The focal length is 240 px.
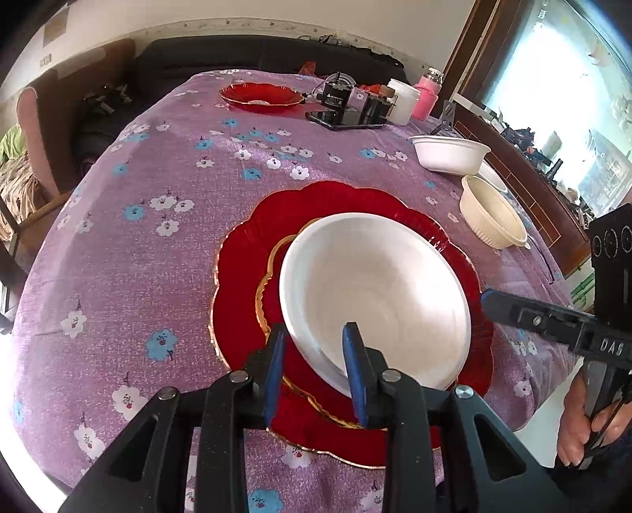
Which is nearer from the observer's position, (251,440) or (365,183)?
(251,440)

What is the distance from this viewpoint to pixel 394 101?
17.79 inches

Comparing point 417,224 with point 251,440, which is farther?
point 417,224

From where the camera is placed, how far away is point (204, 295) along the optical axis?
158 millimetres

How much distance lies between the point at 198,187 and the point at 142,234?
7.8 centimetres

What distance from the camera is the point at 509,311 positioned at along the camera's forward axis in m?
0.12

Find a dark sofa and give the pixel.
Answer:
(252, 51)

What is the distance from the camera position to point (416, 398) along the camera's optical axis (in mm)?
64

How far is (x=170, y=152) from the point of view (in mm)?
236

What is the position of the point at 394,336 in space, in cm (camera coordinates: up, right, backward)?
(-4.6, 5.2, -14.8)

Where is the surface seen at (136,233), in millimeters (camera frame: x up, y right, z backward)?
(28, -153, -165)

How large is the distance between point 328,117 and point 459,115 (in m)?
1.36

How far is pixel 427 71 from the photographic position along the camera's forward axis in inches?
51.68

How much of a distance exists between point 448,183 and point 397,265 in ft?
1.05

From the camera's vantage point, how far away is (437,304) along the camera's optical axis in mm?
152

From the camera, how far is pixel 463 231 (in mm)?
299

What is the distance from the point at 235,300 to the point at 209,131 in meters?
0.28

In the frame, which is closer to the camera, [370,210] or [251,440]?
[251,440]
